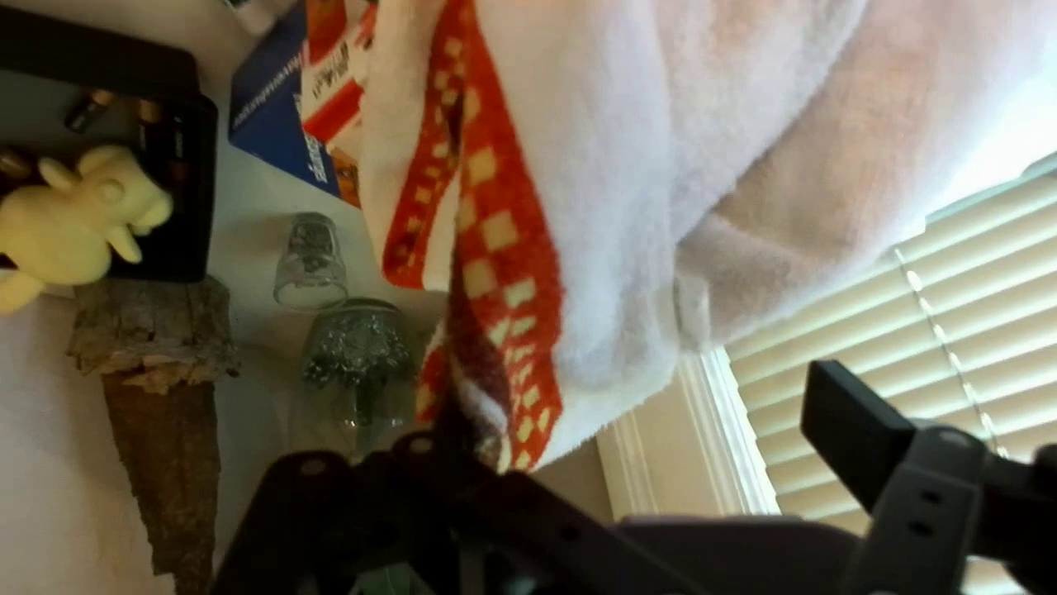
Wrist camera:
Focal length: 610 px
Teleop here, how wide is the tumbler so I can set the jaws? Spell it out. Two inches
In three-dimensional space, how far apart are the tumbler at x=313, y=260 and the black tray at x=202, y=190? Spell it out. Four inches
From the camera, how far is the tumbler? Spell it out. Seventeen inches
